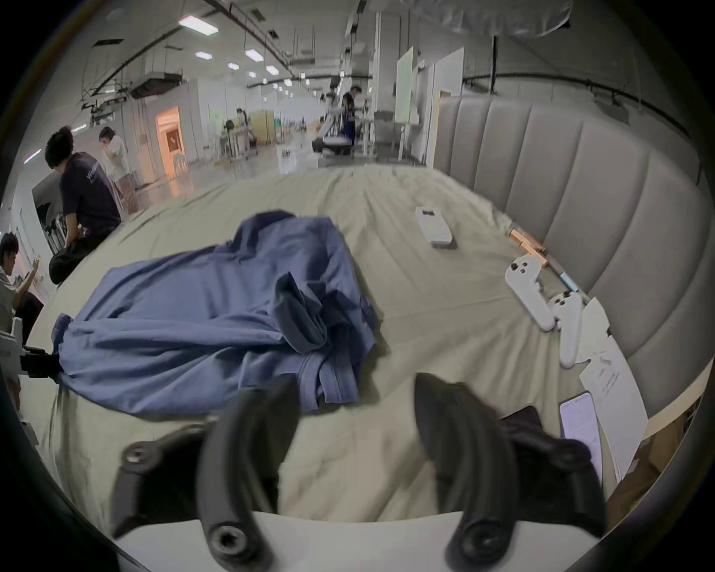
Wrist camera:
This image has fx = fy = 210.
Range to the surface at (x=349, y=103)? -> approximately 287.7cm
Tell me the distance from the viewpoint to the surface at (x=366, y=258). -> approximately 31.8cm
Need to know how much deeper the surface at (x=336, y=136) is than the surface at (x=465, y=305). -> approximately 295.9cm
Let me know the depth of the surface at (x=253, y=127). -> approximately 459.3cm
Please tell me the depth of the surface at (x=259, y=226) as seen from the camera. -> approximately 33.1cm
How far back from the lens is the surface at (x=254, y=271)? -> approximately 28.9cm
